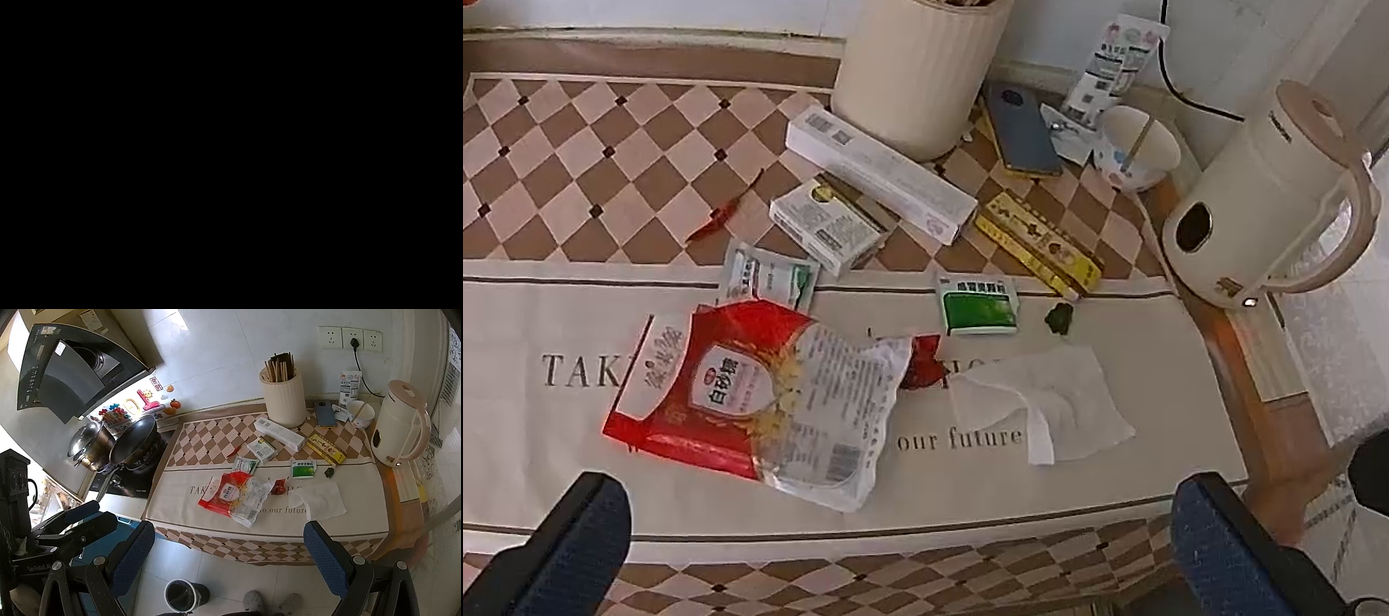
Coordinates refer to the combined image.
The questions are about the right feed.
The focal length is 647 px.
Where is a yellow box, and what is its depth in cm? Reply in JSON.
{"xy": [1037, 239], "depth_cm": 63.1}
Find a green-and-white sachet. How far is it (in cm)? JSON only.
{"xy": [768, 280], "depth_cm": 53.7}
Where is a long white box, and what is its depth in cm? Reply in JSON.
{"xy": [877, 176], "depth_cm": 60.5}
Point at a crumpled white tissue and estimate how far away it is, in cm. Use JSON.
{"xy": [1043, 405], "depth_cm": 52.0}
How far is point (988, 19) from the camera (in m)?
0.54
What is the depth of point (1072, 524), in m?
0.49
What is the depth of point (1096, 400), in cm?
54.7
